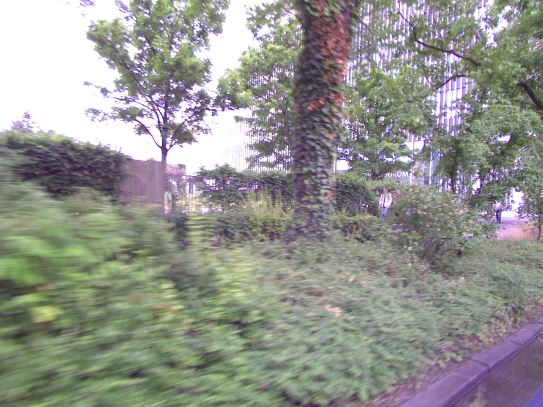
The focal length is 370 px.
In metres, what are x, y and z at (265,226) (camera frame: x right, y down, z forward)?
(-0.15, 0.53, 8.69)

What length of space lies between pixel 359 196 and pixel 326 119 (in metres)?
12.8

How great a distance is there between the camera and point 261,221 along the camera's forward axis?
28.2 ft

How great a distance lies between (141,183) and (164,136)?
3.32m

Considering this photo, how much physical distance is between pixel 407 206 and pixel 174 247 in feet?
13.8

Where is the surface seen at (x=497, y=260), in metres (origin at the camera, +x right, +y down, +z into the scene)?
(3.97, 0.96, 6.60)

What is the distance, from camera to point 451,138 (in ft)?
22.1

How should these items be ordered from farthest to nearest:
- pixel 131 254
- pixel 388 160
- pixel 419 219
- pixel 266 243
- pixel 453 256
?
1. pixel 388 160
2. pixel 453 256
3. pixel 131 254
4. pixel 419 219
5. pixel 266 243

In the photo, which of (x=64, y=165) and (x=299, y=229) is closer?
(x=299, y=229)

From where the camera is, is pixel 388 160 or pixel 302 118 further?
pixel 388 160

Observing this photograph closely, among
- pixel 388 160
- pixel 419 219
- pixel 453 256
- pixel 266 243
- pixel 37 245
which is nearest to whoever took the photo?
pixel 37 245

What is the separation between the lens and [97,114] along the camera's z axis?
13.8m

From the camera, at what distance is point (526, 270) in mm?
5886

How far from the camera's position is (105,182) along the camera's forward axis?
9.56m

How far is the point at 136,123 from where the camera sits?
13728mm

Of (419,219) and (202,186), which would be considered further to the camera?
(202,186)

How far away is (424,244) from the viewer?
17.9ft

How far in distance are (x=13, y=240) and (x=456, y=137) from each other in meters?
6.97

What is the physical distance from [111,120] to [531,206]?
13626mm

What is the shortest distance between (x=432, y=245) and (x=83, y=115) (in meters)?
13.0

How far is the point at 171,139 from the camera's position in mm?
13354

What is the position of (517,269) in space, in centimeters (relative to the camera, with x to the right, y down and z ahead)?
(390, 101, 595)

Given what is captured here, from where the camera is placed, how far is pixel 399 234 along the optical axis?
582 centimetres
